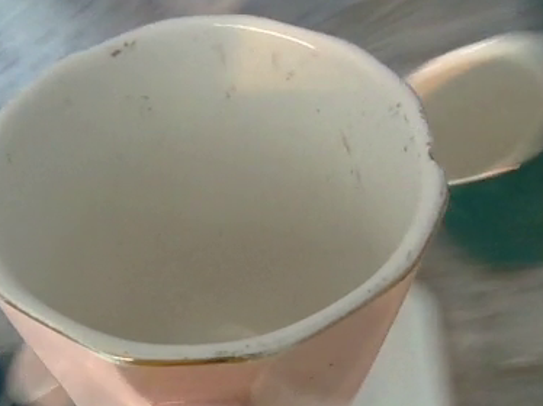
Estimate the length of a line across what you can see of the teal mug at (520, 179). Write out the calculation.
Real span ≈ 12.1 cm
Edge pixels: (487, 41), (541, 261)
Span in the image = √((541 - 487)² + (261 - 41)²) = 227 px
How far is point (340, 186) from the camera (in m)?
0.122
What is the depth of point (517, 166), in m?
0.239
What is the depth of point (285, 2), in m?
0.534
